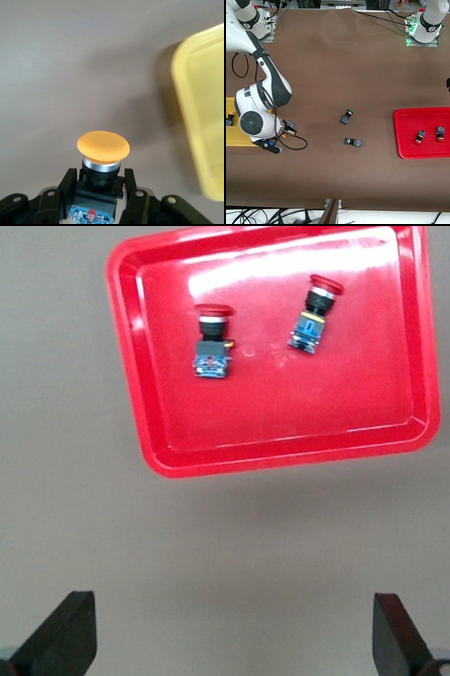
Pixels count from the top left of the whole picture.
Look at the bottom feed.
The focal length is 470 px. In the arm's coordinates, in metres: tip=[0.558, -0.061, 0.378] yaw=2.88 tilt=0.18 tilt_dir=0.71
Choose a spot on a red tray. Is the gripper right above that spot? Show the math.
Red tray: pixel (274, 457)
Going straight down, the gripper lands at: (290, 401)
Error right in the image ≈ -0.016 m
Error up in the image ≈ -0.057 m
Image right, in the arm's axes = (cos(yaw), sin(yaw)) = (cos(2.88), sin(2.88)) = (-0.966, 0.259)
Image up, in the arm's axes = (-sin(yaw), cos(yaw)) = (-0.259, -0.966)
Move = error right · image right + error up · image up = -0.016 · (-0.966, 0.259) + (-0.057) · (-0.259, -0.966) = (0.030, 0.051) m
New position = tip + move = (0.558, -0.061) + (0.030, 0.051) = (0.588, -0.010) m
Length of the move = √(0.030² + 0.051²) = 0.059 m
Lined up (within 0.02 m)? 0.059 ≥ 0.02, so no
